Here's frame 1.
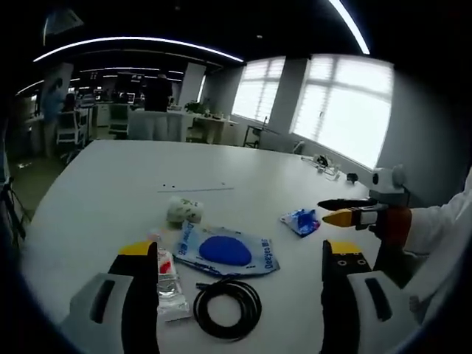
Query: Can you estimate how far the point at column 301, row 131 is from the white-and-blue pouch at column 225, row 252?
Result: 279cm
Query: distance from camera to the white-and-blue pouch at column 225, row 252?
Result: 30cm
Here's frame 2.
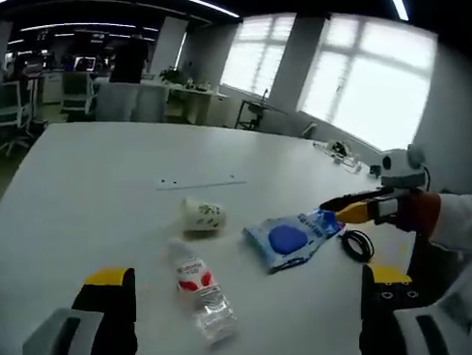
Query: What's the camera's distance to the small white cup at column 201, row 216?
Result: 37cm
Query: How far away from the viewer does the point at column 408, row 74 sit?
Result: 150cm
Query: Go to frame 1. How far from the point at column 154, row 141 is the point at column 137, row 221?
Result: 72cm
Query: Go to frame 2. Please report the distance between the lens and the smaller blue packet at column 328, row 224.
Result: 53cm
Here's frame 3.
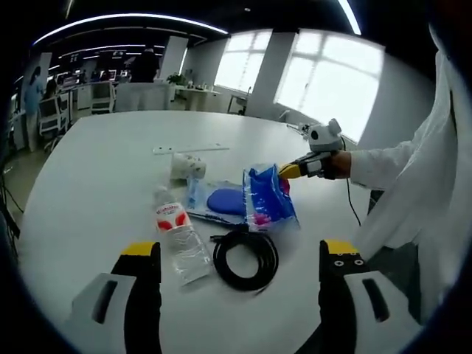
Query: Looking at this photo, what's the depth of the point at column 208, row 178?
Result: 40cm
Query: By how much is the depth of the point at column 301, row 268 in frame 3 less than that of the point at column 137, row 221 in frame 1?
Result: 7cm
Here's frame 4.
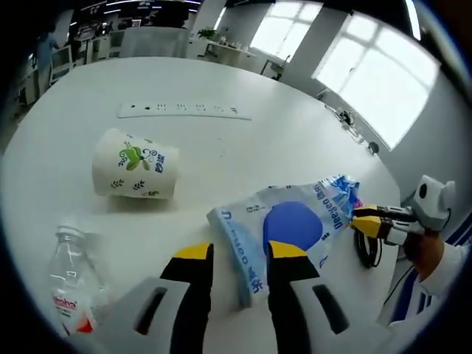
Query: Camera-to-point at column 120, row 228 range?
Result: 12cm
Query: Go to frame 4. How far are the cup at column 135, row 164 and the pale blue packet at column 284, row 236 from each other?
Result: 18cm
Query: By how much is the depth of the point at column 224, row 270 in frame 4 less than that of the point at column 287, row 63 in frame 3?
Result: 217cm
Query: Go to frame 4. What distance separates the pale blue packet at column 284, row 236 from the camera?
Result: 17cm
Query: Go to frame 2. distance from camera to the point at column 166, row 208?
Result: 44cm
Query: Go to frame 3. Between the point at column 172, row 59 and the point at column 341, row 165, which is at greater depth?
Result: The point at column 172, row 59
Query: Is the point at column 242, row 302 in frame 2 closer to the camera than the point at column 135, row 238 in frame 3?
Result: No
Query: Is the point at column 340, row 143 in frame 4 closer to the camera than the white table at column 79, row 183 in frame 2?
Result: No
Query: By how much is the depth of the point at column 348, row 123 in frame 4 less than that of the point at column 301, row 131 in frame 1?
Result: 142cm
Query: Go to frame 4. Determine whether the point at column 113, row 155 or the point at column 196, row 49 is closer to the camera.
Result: The point at column 113, row 155
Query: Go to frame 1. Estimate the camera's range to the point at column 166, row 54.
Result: 350cm
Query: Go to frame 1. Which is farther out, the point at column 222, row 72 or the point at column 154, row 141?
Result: The point at column 222, row 72
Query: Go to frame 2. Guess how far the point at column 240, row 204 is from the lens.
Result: 54cm
